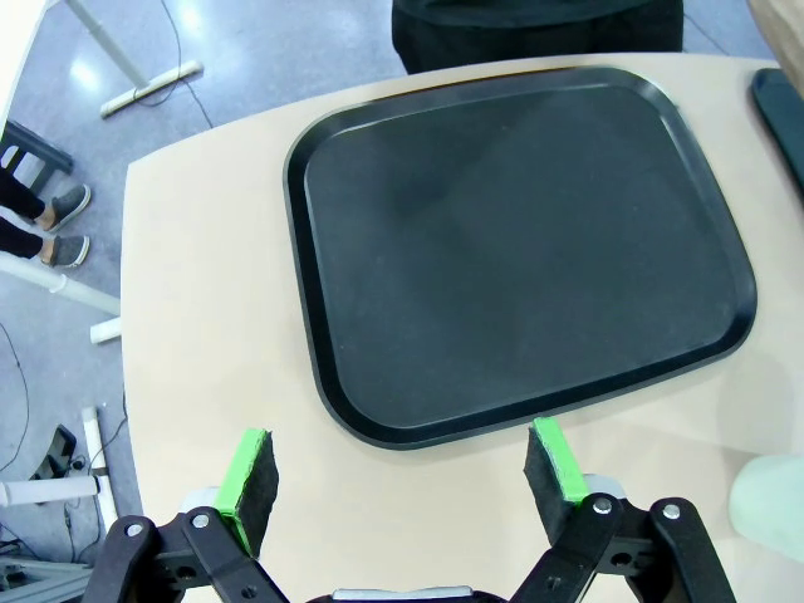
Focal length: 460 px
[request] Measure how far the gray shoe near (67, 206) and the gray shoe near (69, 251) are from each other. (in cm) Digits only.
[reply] 20
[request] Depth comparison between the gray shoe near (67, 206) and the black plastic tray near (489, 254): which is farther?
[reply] gray shoe
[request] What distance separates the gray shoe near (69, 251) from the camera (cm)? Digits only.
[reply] 124
